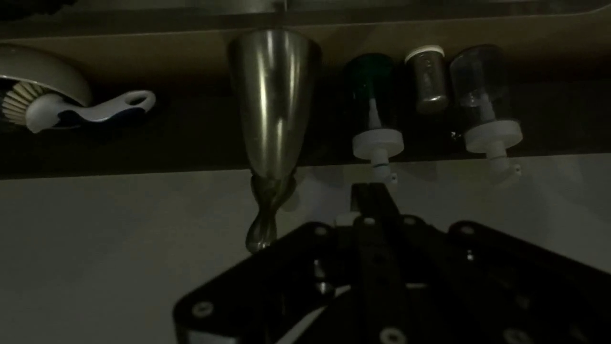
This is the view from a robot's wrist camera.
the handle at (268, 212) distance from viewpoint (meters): 0.346
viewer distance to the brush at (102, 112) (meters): 0.417
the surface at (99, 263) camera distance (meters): 0.457
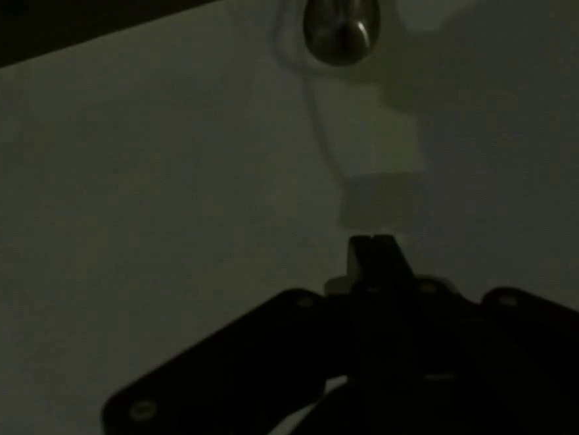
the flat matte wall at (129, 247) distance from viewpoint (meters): 0.351
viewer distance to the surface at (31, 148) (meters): 0.379
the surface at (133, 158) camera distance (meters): 0.355
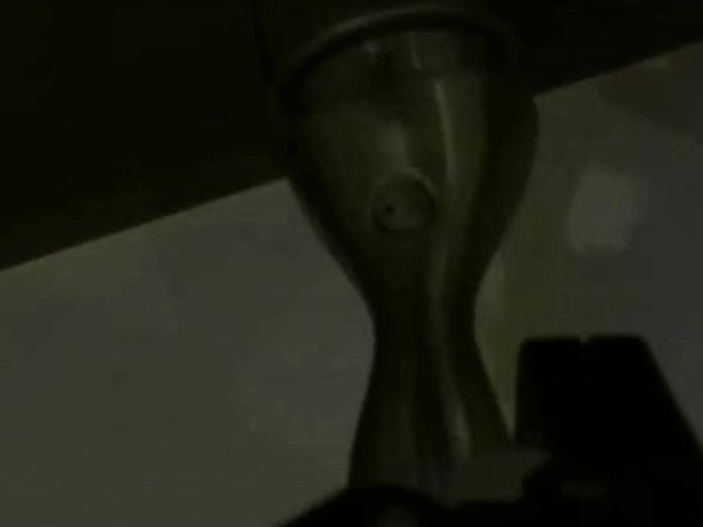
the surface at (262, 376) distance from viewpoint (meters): 0.365
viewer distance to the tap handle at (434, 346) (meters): 0.219
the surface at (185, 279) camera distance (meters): 0.378
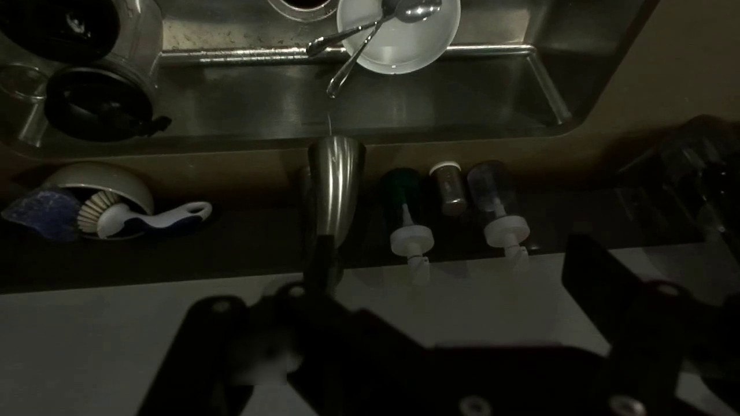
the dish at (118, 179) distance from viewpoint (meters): 0.533
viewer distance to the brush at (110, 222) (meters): 0.539
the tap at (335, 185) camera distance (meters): 0.336
